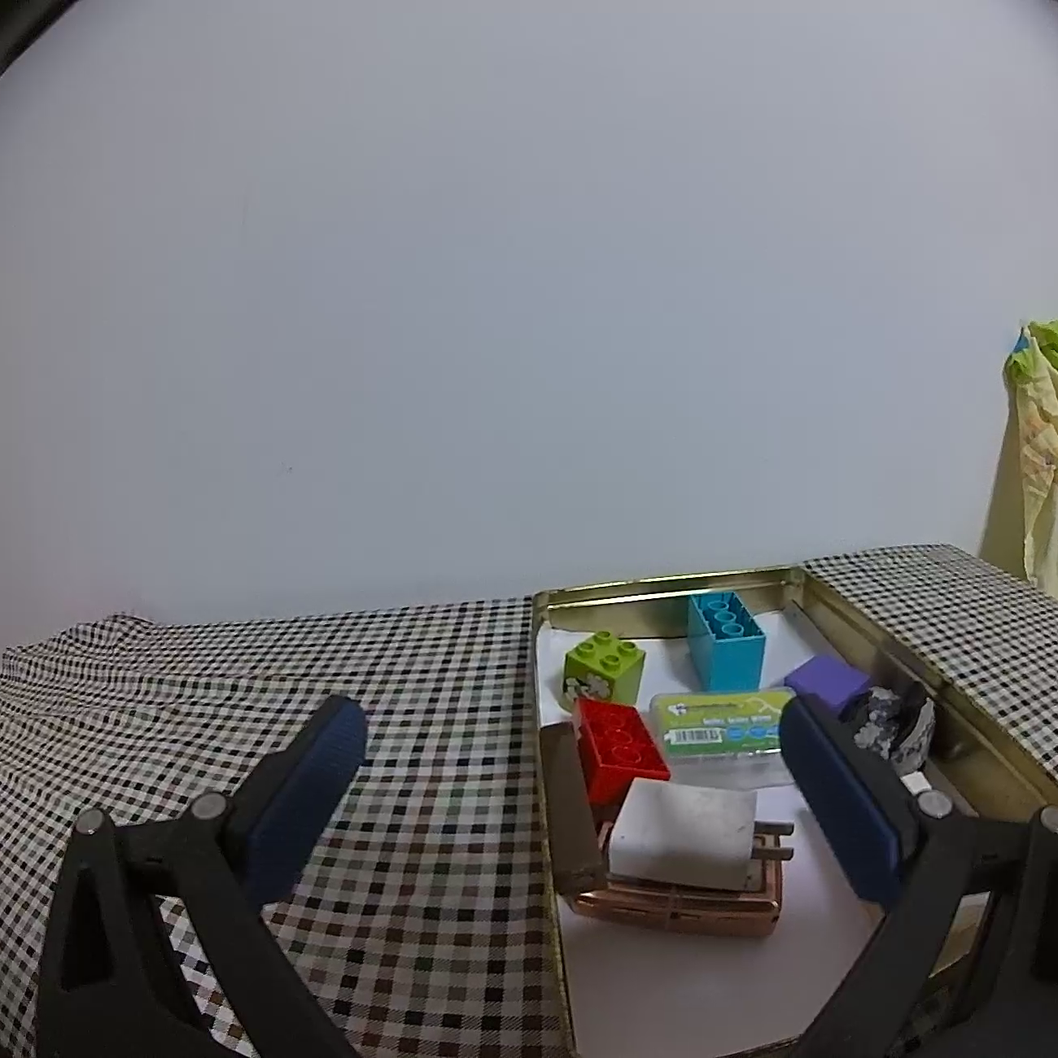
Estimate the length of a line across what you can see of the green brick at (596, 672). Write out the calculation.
Real span ≈ 4.7 cm
Edge pixels: (562, 670), (641, 676)
Span in pixels = √((641 - 562)² + (676 - 670)²) = 79 px
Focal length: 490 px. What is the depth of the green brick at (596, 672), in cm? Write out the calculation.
Distance from the camera = focal length × real span / span in pixels = 490 × 4.7 / 79 = 29.2 cm
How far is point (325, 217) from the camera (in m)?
0.285
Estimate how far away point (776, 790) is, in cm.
20.2
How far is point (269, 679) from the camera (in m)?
0.309
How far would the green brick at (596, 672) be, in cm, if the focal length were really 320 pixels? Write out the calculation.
Distance from the camera = focal length × real span / span in pixels = 320 × 4.7 / 79 = 19.0 cm
